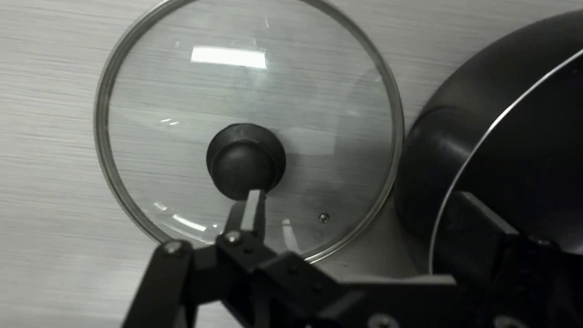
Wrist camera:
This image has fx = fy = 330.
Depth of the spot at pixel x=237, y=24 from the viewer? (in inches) 9.6 inches
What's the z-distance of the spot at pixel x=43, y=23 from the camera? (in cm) 24.4 centimetres
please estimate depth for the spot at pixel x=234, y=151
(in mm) 219 millimetres
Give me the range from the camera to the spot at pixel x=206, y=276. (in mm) 110 millimetres
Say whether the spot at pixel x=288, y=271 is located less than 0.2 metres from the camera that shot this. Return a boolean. true
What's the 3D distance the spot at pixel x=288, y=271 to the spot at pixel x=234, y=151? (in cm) 13.8 centimetres
